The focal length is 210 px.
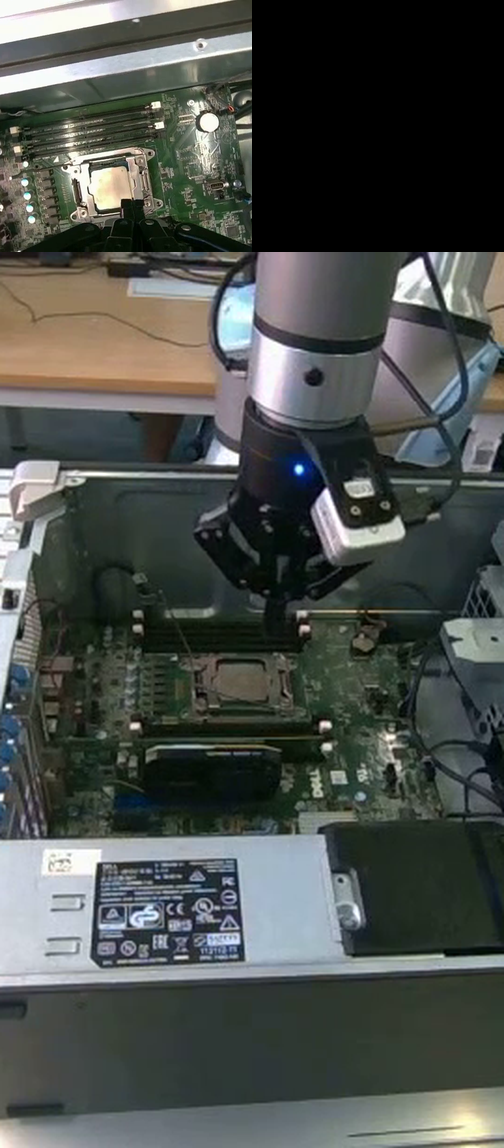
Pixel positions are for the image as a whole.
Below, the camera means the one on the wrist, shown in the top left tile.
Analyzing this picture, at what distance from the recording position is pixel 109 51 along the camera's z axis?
0.078 meters

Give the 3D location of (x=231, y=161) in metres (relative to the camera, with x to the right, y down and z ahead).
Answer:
(0.115, 0.038, 0.228)

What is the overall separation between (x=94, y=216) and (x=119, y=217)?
2.7cm

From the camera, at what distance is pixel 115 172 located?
219mm

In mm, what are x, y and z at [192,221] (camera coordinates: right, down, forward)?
(73, 104, 228)

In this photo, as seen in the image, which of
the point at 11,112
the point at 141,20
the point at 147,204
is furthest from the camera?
the point at 147,204

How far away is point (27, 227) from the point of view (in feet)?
0.744

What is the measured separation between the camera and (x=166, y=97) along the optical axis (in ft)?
0.743

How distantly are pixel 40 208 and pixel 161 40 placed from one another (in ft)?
0.727

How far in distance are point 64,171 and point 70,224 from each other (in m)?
0.059

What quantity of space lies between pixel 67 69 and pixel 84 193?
0.172 meters

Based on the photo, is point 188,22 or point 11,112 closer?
point 188,22

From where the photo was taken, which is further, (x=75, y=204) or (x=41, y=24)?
(x=41, y=24)

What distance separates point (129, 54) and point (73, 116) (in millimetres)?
159

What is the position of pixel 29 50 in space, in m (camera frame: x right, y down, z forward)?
(-0.036, -0.028, 0.076)

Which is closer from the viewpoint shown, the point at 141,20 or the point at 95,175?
the point at 141,20

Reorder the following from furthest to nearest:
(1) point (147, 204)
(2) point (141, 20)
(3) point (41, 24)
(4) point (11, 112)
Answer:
(3) point (41, 24) > (1) point (147, 204) > (4) point (11, 112) > (2) point (141, 20)

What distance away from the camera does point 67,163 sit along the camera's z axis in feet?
0.740

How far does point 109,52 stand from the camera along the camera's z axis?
7.8cm

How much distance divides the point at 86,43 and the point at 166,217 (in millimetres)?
206

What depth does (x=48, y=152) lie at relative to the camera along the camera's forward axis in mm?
225

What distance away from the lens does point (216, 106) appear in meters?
0.227

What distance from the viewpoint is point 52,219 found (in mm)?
224
